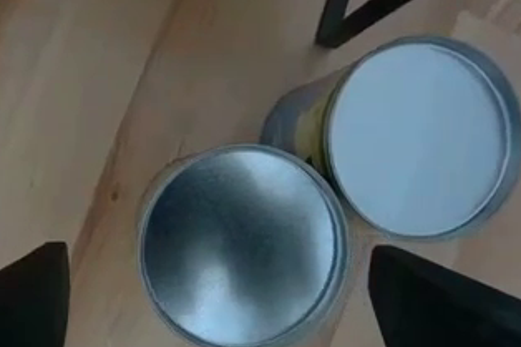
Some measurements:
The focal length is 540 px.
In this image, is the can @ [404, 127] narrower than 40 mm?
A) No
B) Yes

A)

